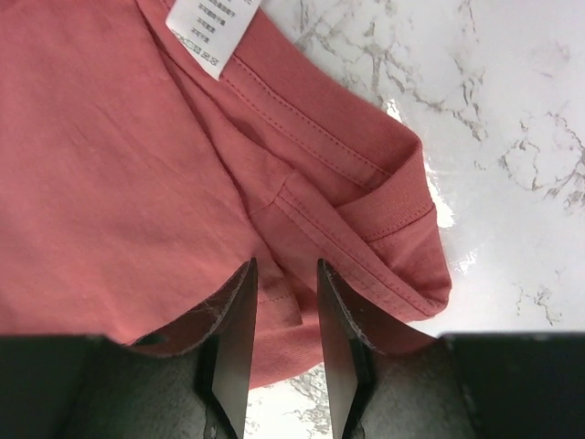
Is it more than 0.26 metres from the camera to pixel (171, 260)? No.
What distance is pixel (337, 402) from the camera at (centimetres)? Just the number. 8.9
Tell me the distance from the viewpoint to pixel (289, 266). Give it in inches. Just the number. 6.0
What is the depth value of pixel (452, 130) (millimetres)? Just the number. 138
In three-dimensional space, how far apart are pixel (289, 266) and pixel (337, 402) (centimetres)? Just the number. 7.1
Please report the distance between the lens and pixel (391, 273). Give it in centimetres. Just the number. 14.3
